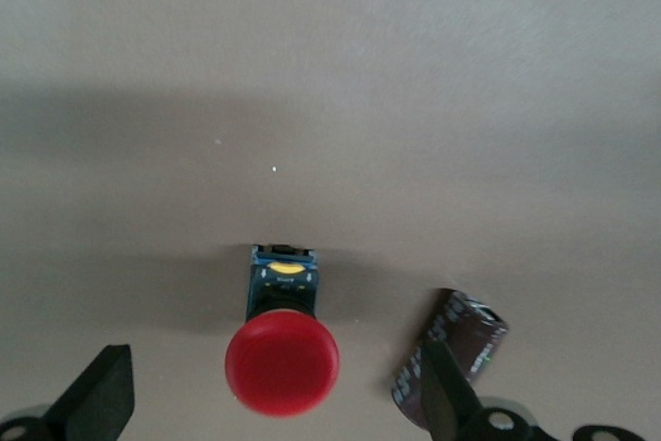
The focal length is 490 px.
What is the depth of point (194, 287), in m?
0.23
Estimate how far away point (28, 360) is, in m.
0.23
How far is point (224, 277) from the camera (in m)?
0.23
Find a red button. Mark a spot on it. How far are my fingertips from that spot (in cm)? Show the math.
Where the fingertips would meet: at (279, 353), depth ≈ 16.4 cm
Red button: at (282, 358), depth ≈ 16.1 cm
Ahead = object depth − fingertip depth = 16.1 − 16.4 = -0.3 cm
Right of the fingertips ≈ 0.1 cm
Down from the fingertips ≈ 0.0 cm
Total distance = √(ahead² + right² + down²) = √((-0.3)² + 0.1² + 0.0²) = 0.3 cm
